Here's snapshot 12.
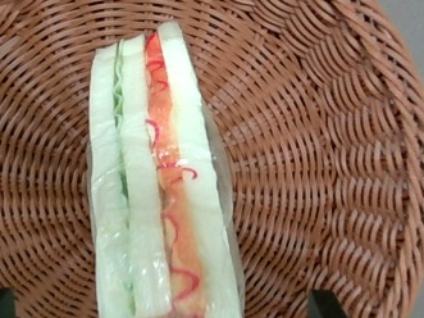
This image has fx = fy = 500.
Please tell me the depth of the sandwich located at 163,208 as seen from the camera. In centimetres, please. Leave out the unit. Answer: 18.3
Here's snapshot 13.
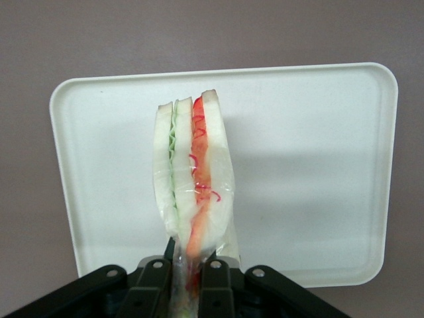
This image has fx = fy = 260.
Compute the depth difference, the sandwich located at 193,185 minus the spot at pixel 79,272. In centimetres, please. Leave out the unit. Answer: -17.7
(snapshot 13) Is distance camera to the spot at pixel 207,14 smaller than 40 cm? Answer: yes
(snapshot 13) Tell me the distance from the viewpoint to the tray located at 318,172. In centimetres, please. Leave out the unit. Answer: 30.3
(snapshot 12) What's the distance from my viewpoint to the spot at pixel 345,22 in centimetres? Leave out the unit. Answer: 22.8
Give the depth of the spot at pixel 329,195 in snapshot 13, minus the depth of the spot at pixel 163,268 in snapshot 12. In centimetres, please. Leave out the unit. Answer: 13.6
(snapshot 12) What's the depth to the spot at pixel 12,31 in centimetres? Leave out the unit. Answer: 25.9
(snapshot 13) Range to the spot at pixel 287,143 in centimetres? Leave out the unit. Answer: 29.6
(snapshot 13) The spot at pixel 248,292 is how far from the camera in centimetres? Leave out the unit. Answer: 10.6
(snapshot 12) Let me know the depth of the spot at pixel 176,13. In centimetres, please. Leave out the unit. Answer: 26.1
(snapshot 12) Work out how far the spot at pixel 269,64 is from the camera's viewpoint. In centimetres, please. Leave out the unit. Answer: 26.7
